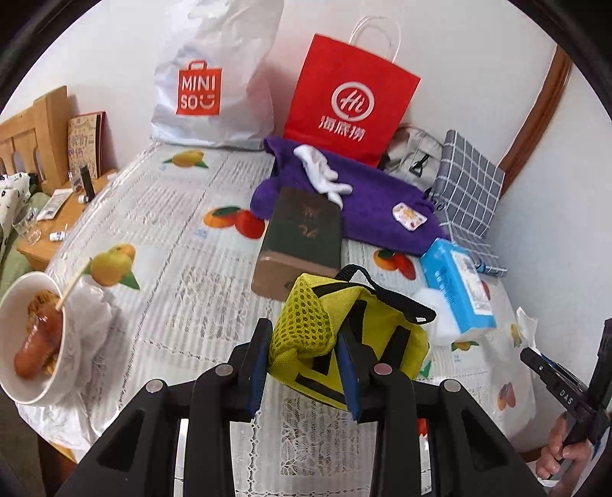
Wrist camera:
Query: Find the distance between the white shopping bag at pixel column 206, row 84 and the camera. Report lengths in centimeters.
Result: 27
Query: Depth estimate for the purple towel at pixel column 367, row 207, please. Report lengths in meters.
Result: 0.41
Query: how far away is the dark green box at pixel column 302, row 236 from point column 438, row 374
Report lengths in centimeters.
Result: 25
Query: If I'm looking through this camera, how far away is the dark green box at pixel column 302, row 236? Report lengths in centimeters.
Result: 23
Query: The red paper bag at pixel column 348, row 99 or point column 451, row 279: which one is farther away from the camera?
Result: red paper bag at pixel column 348, row 99
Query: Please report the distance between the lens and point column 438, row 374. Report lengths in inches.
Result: 10
